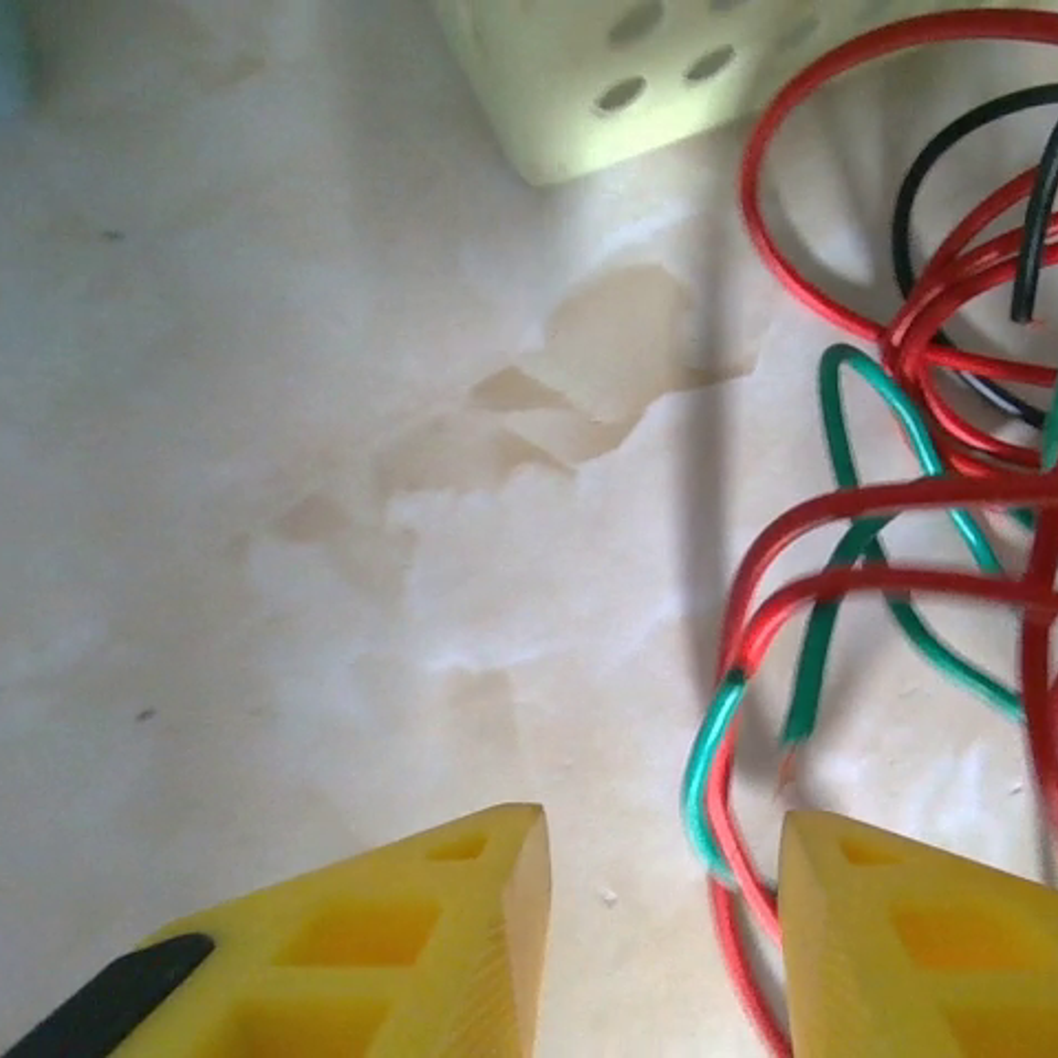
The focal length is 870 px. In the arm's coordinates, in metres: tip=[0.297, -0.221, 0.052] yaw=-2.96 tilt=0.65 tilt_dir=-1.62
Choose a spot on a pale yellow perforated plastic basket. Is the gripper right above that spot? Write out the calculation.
Pale yellow perforated plastic basket: at (587, 82)
Spot straight below the gripper: (619, 805)
Offset right in the picture ≈ -0.010 m
Offset up in the picture ≈ 0.098 m
Picture right, in the arm's axes = (cos(yaw), sin(yaw)) = (cos(-2.96), sin(-2.96)) = (-0.984, -0.181)
Picture up, in the arm's axes = (-sin(yaw), cos(yaw)) = (0.181, -0.984)
Move = offset right × picture right + offset up × picture up = -0.010 × (-0.984, -0.181) + 0.098 × (0.181, -0.984) = (0.028, -0.095) m
Goal = tip + move = (0.297, -0.221) + (0.028, -0.095) = (0.325, -0.316) m
Length of the move = √(0.028² + (-0.095)²) = 0.099 m
Lined up (within 0.02 m)? 0.099 ≥ 0.02, so no
